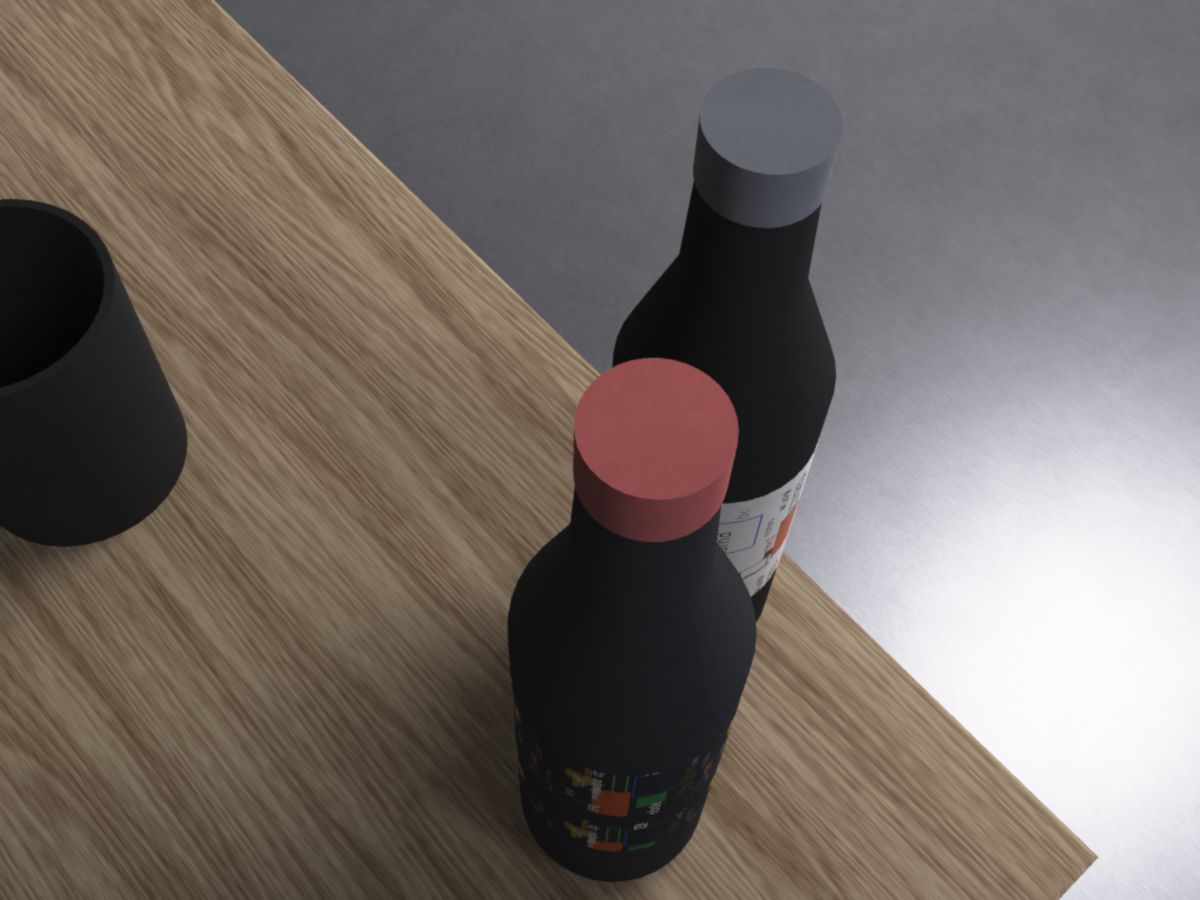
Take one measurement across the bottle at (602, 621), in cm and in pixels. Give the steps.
True size ≈ 5.8 cm
Opposite edges: (508, 628), (754, 611)
Apparent size = √((754 − 508)² + (628 − 611)²) = 247 px
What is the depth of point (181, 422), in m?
0.505
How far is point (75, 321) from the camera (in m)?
0.496
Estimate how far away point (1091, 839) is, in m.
1.170
